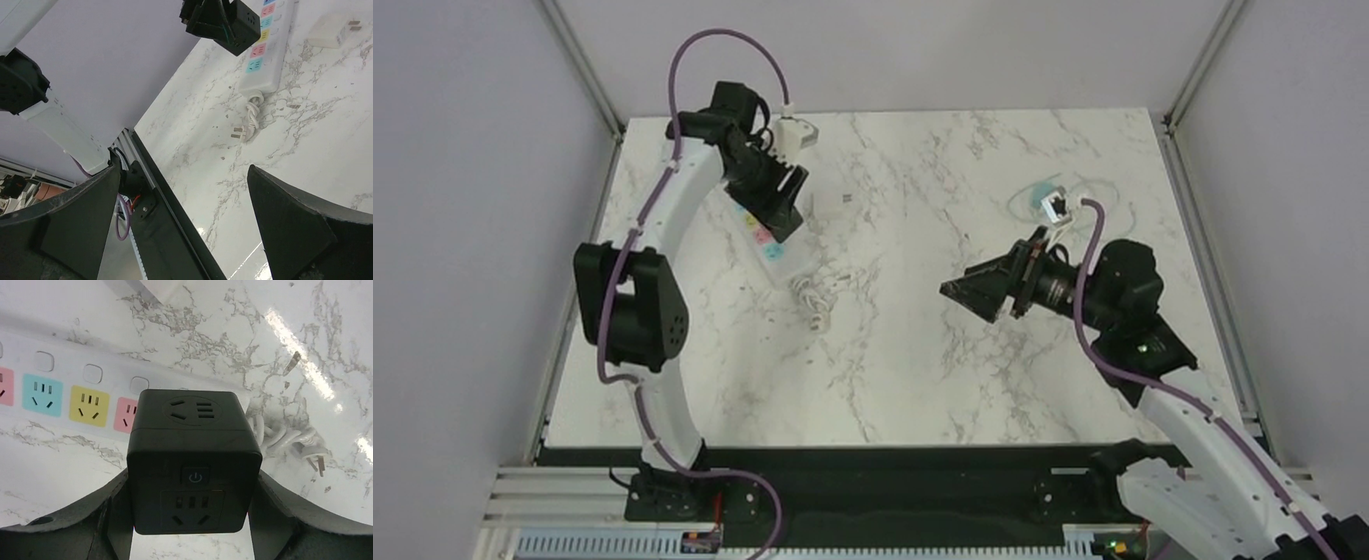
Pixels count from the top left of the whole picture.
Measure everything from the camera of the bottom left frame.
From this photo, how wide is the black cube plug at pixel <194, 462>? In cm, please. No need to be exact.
Around 6 cm.
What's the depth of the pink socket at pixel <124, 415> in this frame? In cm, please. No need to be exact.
Around 24 cm.
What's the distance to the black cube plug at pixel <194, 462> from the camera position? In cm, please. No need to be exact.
Around 11 cm.
